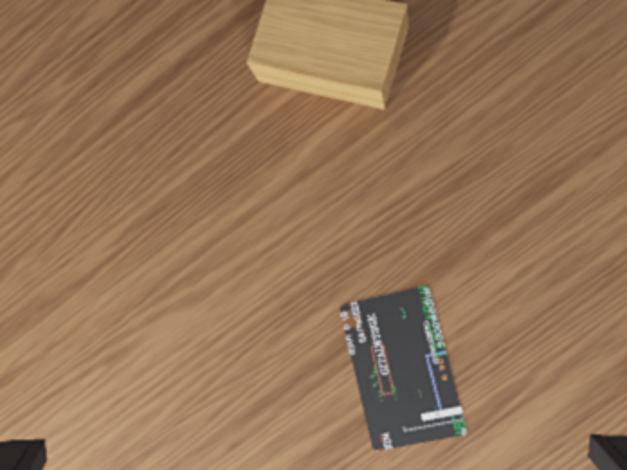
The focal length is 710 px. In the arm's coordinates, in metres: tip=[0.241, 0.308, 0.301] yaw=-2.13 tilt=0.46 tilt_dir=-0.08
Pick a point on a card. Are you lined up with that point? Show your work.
Card: at (402, 370)
Spot straight below the gripper: (389, 378)
Gap right in the image ≈ 0.008 m
Gap up in the image ≈ 0.005 m
Image right, in the arm's axes = (cos(yaw), sin(yaw)) = (cos(-2.13), sin(-2.13)) = (-0.531, -0.848)
Image up, in the arm's axes = (-sin(yaw), cos(yaw)) = (0.848, -0.531)
Move = gap right × image right + gap up × image up = 0.008 × (-0.531, -0.848) + 0.005 × (0.848, -0.531) = (0.000, -0.009) m
Target = tip + move = (0.241, 0.308) + (0.000, -0.009) = (0.241, 0.299) m
Distance to move = √(0.000² + (-0.009)²) = 0.009 m
Lined up (within 0.02 m)? 0.009 < 0.02, so yes
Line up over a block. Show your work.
Block: at (328, 44)
Spot straight below the gripper: (389, 378)
Gap right in the image ≈ -0.026 m
Gap up in the image ≈ 0.195 m
Image right, in the arm's axes = (cos(yaw), sin(yaw)) = (cos(-2.13), sin(-2.13)) = (-0.531, -0.848)
Image up, in the arm's axes = (-sin(yaw), cos(yaw)) = (0.848, -0.531)
Move = gap right × image right + gap up × image up = -0.026 × (-0.531, -0.848) + 0.195 × (0.848, -0.531) = (0.179, -0.081) m
Target = tip + move = (0.241, 0.308) + (0.179, -0.081) = (0.420, 0.227) m
Distance to move = √(0.179² + (-0.081)²) = 0.196 m
Already lined up (within 0.02 m)? 0.196 ≥ 0.02, so no
